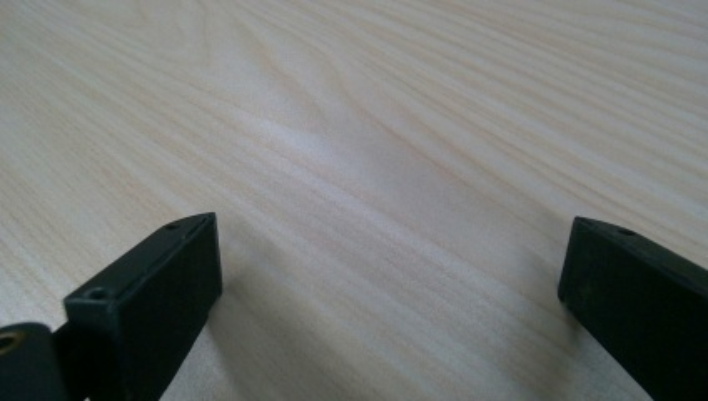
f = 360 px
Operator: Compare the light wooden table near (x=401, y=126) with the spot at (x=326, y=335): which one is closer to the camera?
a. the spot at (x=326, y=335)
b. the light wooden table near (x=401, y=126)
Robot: a. the spot at (x=326, y=335)
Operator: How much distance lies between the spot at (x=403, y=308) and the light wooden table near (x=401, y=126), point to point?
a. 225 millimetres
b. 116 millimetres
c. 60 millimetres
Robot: c. 60 millimetres
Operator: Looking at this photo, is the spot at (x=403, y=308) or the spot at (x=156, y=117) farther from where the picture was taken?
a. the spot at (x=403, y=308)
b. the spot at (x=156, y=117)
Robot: b. the spot at (x=156, y=117)
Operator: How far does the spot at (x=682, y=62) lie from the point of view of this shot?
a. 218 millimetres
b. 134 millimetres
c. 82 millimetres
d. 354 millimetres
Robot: b. 134 millimetres
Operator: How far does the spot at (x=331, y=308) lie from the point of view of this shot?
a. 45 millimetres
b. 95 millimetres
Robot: b. 95 millimetres
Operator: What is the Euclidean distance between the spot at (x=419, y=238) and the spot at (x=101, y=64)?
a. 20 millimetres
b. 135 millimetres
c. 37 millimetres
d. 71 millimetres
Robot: b. 135 millimetres
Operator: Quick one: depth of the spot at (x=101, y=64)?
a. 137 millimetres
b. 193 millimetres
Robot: a. 137 millimetres
